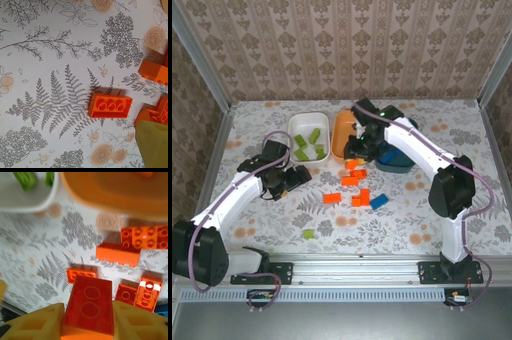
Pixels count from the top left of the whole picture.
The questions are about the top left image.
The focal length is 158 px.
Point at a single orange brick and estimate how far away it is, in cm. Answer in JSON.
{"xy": [110, 105], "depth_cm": 22.1}
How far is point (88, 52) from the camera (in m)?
0.20
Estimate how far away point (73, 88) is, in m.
0.20
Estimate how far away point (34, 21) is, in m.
0.17
